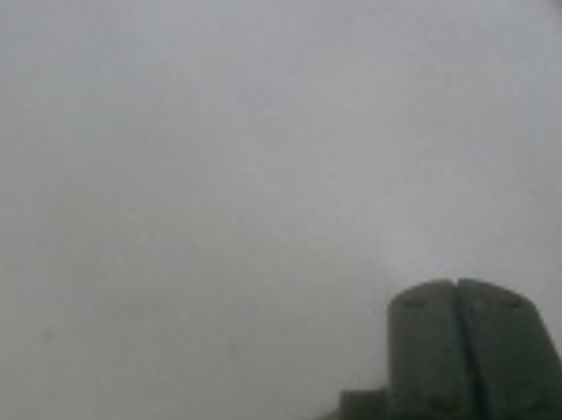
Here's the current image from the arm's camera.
Camera distance of the spot at pixel 113,232?
(a) 7 centimeters
(b) 14 centimeters
-> (b) 14 centimeters
Checking: how far is the spot at pixel 199,239 from my camera right now?
(a) 7 centimeters
(b) 27 centimeters
(c) 14 centimeters
(d) 52 centimeters
-> (c) 14 centimeters
Compute the depth of the spot at pixel 522,224 in camera coordinates.
(a) 24 centimeters
(b) 46 centimeters
(c) 86 centimeters
(d) 13 centimeters
-> (d) 13 centimeters
